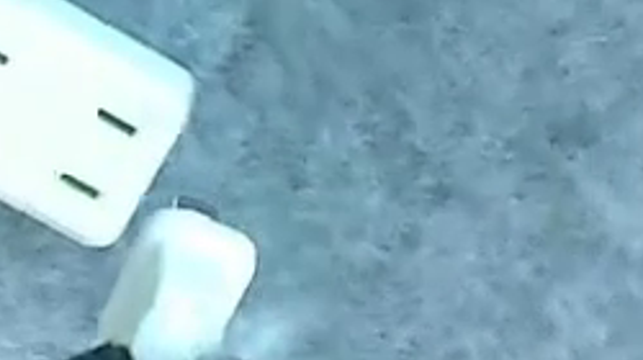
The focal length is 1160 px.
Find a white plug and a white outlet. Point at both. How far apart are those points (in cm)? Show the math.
White plug: pixel (183, 276), depth ≈ 12.6 cm
White outlet: pixel (19, 91), depth ≈ 17.4 cm
Difference in the image plane ≈ 3.6 cm
Depth difference = 17.4 - 12.6 = 4.8 cm
Total distance = √(difference in the image plane² + depth difference²) = √(3.6² + 4.8²) = 6.0 cm
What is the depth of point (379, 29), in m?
0.187
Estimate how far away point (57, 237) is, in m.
0.199
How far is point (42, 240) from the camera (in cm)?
19.9
